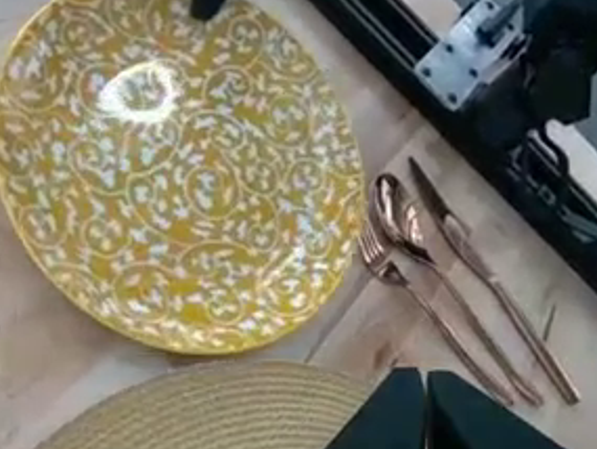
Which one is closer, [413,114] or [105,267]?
[105,267]

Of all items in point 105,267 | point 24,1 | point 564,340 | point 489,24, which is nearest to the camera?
point 105,267

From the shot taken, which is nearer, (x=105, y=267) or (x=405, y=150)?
(x=105, y=267)

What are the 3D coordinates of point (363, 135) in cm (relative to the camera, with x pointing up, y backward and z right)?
(6.9, -53.9, 5.2)

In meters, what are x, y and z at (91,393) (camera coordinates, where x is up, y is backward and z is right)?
(-0.084, -0.340, -0.102)

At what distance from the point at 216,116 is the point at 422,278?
184mm

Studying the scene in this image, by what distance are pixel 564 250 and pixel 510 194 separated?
0.233 feet

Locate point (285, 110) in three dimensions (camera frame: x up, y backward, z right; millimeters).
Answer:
(74, -457, -7)

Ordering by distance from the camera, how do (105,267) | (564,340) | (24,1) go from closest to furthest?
(105,267) → (24,1) → (564,340)

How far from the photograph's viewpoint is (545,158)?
61.0 cm

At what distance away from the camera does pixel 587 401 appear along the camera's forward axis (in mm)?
513

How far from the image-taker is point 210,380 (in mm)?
372

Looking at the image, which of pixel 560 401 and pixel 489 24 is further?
pixel 489 24

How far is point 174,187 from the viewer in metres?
0.413

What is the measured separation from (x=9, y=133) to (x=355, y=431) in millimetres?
329

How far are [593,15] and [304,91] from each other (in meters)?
0.210

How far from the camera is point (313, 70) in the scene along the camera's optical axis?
46.3 centimetres

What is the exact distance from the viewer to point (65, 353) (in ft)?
1.129

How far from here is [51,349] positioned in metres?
0.342

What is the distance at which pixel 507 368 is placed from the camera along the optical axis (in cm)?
49.0

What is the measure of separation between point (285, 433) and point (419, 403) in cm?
30.4

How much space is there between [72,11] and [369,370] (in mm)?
274

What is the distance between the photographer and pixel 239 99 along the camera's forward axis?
45.3 centimetres
